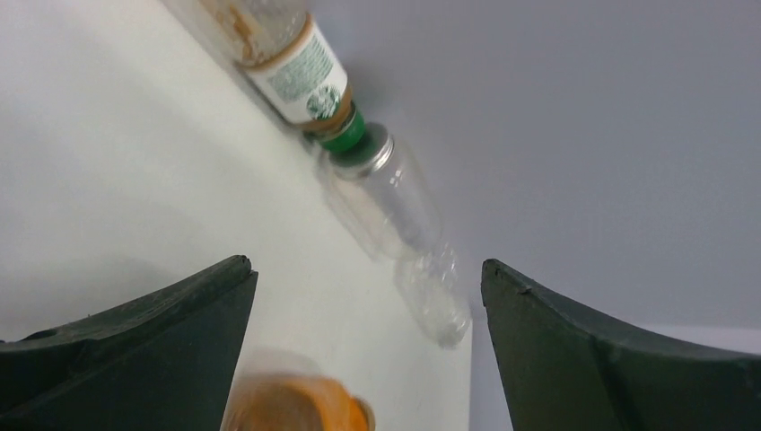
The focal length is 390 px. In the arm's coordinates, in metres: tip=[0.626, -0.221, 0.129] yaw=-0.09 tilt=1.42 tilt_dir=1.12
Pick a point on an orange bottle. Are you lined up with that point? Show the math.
Orange bottle: at (278, 403)
Where the gripper would land if it went straight down: (169, 278)
Error right in the image ≈ 0.054 m
Error up in the image ≈ -0.061 m
Image right, in the arm's axes = (cos(yaw), sin(yaw)) = (cos(-0.09), sin(-0.09)) = (0.996, -0.090)
Image up, in the arm's axes = (-sin(yaw), cos(yaw)) = (0.090, 0.996)
Move = error right · image right + error up · image up = 0.054 · (0.996, -0.090) + (-0.061) · (0.090, 0.996) = (0.048, -0.066) m
Goal = tip + move = (0.626, -0.221) + (0.048, -0.066) = (0.674, -0.287) m
Length of the move = √(0.048² + (-0.066)²) = 0.082 m
Lined up (within 0.02 m)? 0.082 ≥ 0.02, so no
